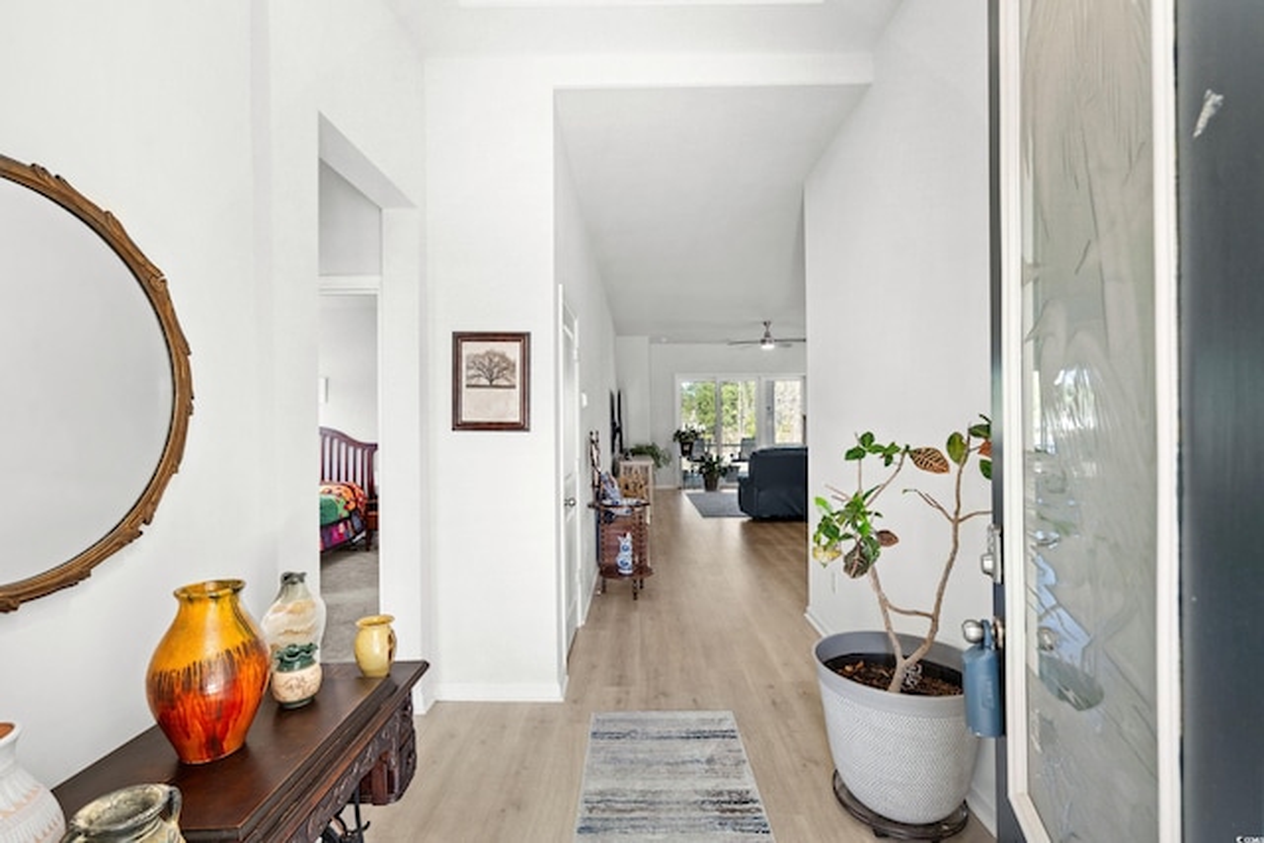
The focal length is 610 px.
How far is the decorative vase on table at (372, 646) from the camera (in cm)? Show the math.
Endpoints: (375, 614), (375, 678)
Real size ~ 14.1 cm
Size in pixels = 678 - 614 = 64 px
Depth = focal length * real size / size in pixels = 610 * 14.1 / 64 = 134.4 cm
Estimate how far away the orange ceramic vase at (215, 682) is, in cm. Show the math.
Endpoints: (241, 580), (178, 759)
Real size ~ 30.2 cm
Size in pixels = sqrt((241 - 178)**2 + (759 - 580)**2) = 190 px
Depth = focal length * real size / size in pixels = 610 * 30.2 / 190 = 97.0 cm
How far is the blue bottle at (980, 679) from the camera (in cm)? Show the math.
Endpoints: (979, 620), (984, 738)
Real size ~ 22.3 cm
Size in pixels = sqrt((984 - 979)**2 + (738 - 620)**2) = 118 px
Depth = focal length * real size / size in pixels = 610 * 22.3 / 118 = 115.3 cm
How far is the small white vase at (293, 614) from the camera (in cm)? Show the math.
Endpoints: (290, 570), (290, 646)
Real size ~ 16.4 cm
Size in pixels = 646 - 570 = 76 px
Depth = focal length * real size / size in pixels = 610 * 16.4 / 76 = 131.6 cm
